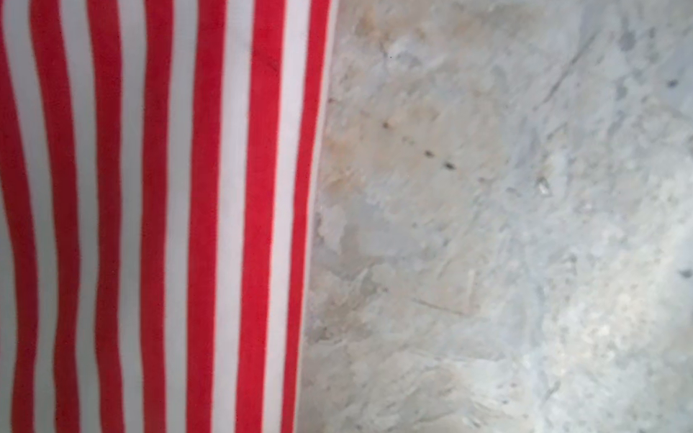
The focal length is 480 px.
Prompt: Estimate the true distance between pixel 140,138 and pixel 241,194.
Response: About 2.3 cm, straight-line.

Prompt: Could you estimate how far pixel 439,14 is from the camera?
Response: Around 10.4 cm.

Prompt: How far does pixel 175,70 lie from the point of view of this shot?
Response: Estimated at 9.3 cm.

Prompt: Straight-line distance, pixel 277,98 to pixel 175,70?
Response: Somewhere around 2.0 cm.

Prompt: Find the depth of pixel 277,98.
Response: About 9.5 cm.

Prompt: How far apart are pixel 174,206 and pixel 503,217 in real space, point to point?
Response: My estimate is 6.5 cm.

